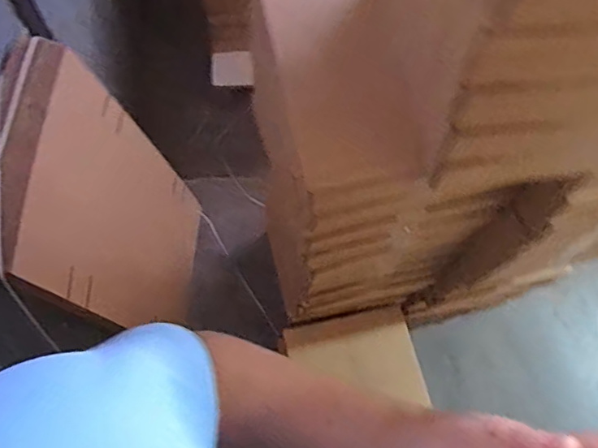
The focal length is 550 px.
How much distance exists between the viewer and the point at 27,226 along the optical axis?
3.007ft

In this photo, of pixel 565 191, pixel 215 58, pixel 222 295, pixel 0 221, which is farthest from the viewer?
pixel 215 58

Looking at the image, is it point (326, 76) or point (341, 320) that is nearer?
point (326, 76)

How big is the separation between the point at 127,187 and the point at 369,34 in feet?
2.752

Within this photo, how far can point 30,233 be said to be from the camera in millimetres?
926

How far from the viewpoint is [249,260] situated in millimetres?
1690

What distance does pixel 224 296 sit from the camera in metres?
1.734

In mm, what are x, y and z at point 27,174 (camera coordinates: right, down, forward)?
(-474, -86, 952)

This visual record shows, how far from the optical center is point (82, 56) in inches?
64.08

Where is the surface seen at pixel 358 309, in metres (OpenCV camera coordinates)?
(0.149, 0.214, 1.362)

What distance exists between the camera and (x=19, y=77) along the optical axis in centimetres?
101.2

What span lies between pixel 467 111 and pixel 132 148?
105.2cm

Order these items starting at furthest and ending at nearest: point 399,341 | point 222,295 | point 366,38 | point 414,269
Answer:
point 222,295 → point 399,341 → point 414,269 → point 366,38

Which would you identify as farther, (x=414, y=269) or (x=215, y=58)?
(x=215, y=58)

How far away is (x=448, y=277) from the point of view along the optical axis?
1.165 m

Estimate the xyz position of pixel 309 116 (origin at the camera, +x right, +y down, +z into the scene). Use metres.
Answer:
(0.014, -0.145, 0.734)

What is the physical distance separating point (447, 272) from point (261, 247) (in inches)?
27.13

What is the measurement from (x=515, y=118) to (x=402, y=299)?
40.82 inches

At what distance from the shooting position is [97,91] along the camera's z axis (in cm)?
114.1

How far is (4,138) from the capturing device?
941 millimetres

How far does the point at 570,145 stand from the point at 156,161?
111.1 cm

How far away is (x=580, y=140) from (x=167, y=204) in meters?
1.192

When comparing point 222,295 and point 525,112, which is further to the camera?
point 222,295
